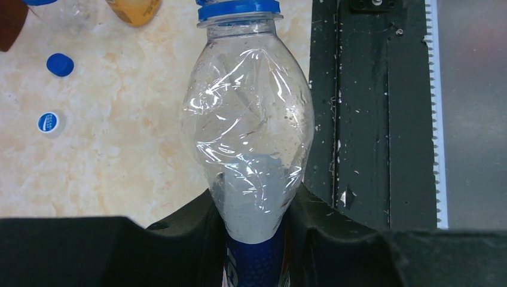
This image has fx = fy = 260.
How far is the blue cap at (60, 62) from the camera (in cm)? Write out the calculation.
True size ≈ 2.9 cm
Endpoints: (55, 74), (64, 55)
Apparent size = √((64 - 55)² + (74 - 55)²) = 21 px
Depth = focal length · true size / apparent size = 260 · 2.9 / 21 = 35.9 cm
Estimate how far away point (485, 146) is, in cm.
31.2
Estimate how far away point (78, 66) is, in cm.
35.9
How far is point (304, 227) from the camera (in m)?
0.086
